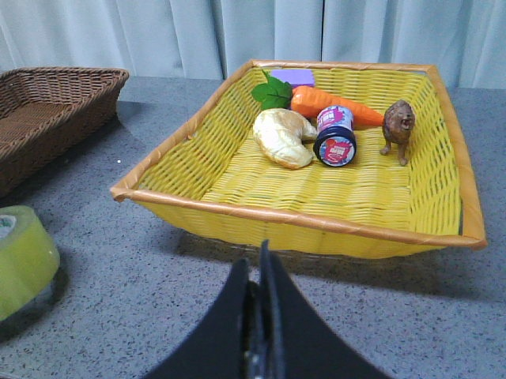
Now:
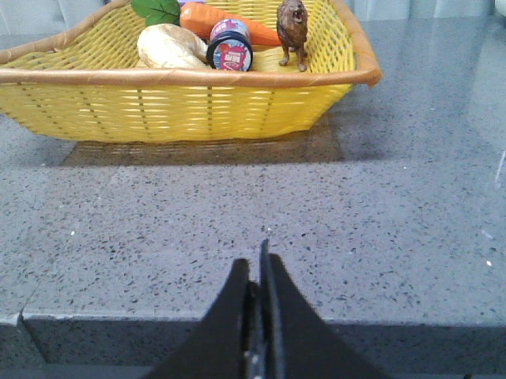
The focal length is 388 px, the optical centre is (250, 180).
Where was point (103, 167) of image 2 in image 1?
[224, 264]
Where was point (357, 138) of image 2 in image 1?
[454, 266]
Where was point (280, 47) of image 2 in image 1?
[381, 128]
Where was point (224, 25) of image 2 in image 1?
[331, 114]
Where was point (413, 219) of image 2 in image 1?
out of view
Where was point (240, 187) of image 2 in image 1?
[341, 312]
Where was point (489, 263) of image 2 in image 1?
out of view
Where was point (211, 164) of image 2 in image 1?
[315, 276]
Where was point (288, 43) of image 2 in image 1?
[392, 140]
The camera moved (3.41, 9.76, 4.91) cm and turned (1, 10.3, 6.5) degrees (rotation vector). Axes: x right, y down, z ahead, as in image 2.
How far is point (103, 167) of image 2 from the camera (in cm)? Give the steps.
Match in image 1: (224, 264)
Lens distortion: small
With the camera's turn undone = (224, 264) rotated by (-1, -10.3, -6.5) degrees = (163, 280)
Disparity in y = 280 - 167 = 113 px
Pixels from centre = 280 - 180 = 100 px
Depth = (focal length * move down - pixels from centre * move ahead) / disparity = (388 * 9.76 - 100 * 4.91) / 113 = (3786.88 - 491) / 113 = 3295.88 / 113 = 29.2 cm
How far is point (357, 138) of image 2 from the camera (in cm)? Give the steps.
Match in image 1: (454, 266)
Lens distortion: small
With the camera's turn undone = (454, 266) rotated by (-1, -10.3, -6.5) degrees = (380, 248)
Disparity in y = 248 - 138 = 110 px
Pixels from centre = 248 - 180 = 68 px
Depth = (focal length * move down - pixels from centre * move ahead) / disparity = (388 * 9.76 - 68 * 4.91) / 110 = (3786.88 - 333.88) / 110 = 3453 / 110 = 31.4 cm
